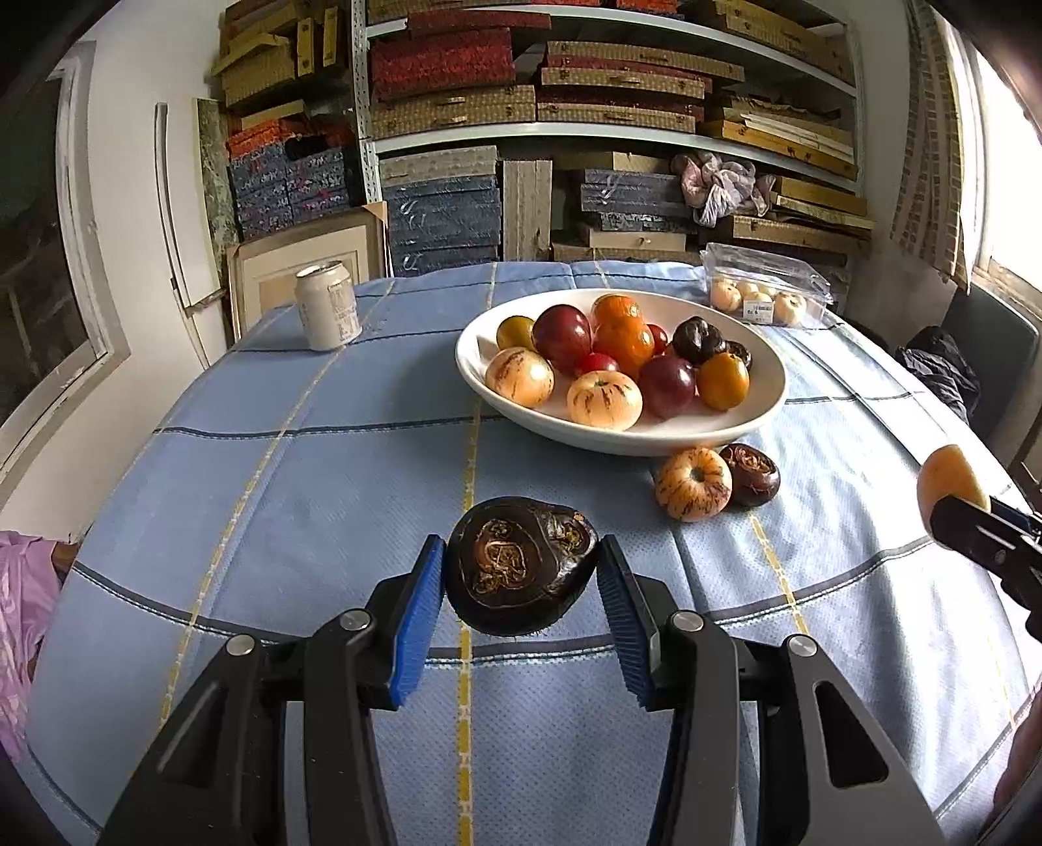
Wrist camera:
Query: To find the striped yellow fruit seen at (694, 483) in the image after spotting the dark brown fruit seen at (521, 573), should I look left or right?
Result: right
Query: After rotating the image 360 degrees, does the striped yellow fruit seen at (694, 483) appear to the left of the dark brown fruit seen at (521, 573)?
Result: no
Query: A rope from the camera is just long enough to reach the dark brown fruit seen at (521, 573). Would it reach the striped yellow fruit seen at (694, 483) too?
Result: no
